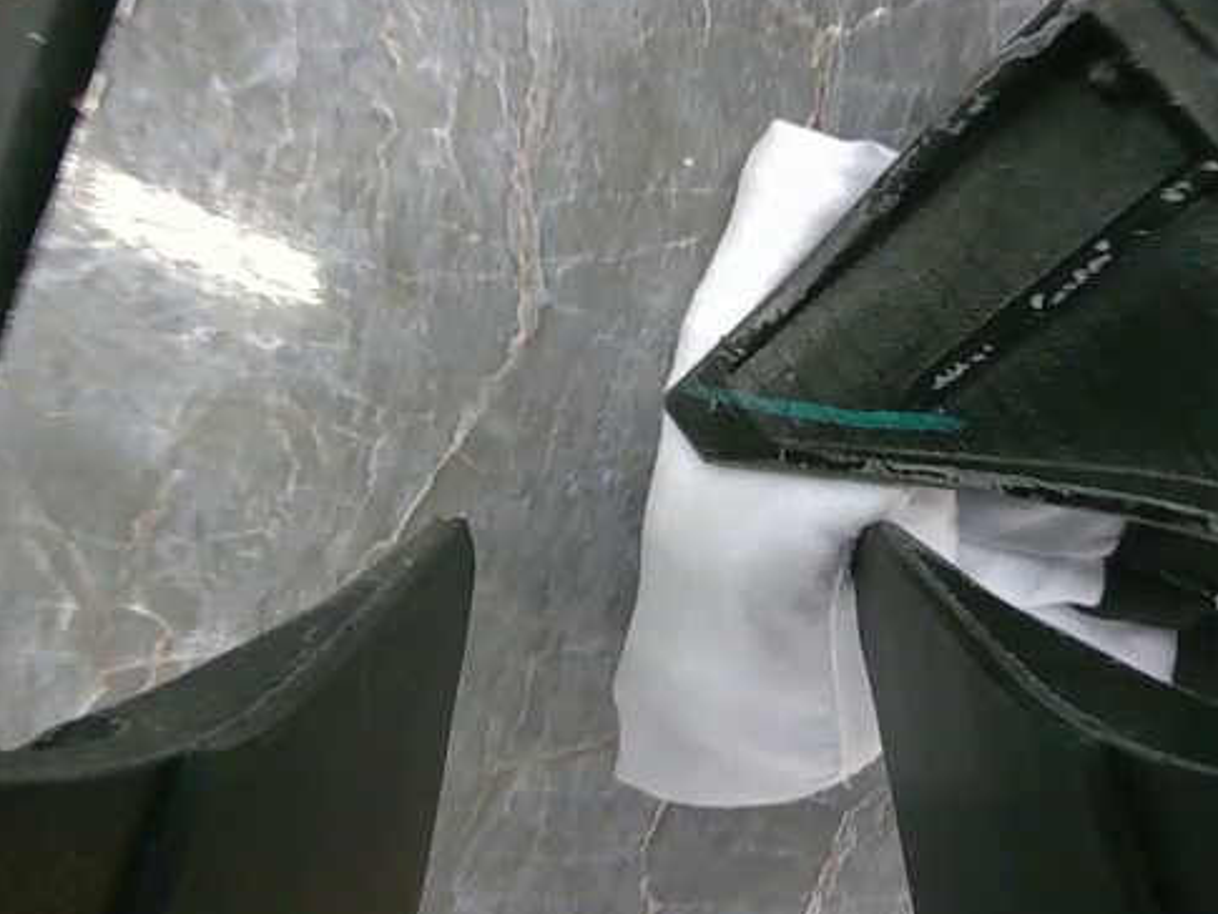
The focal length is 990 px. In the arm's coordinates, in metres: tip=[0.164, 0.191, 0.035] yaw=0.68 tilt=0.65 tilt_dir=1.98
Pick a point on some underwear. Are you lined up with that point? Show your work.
Underwear: at (742, 611)
Where the gripper would land if it went straight down: (655, 539)
Offset right in the image ≈ 0.012 m
Offset up in the image ≈ -0.009 m
Image right, in the arm's axes = (cos(yaw), sin(yaw)) = (cos(0.68), sin(0.68)) = (0.778, 0.629)
Image up, in the arm's axes = (-sin(yaw), cos(yaw)) = (-0.629, 0.778)
Move = offset right × image right + offset up × image up = 0.012 × (0.778, 0.629) + (-0.009) × (-0.629, 0.778) = (0.015, 0.001) m
Goal = tip + move = (0.164, 0.191) + (0.015, 0.001) = (0.179, 0.192) m
Distance to move = √(0.015² + 0.001²) = 0.015 m
Lined up (within 0.02 m)? 0.015 < 0.02, so yes
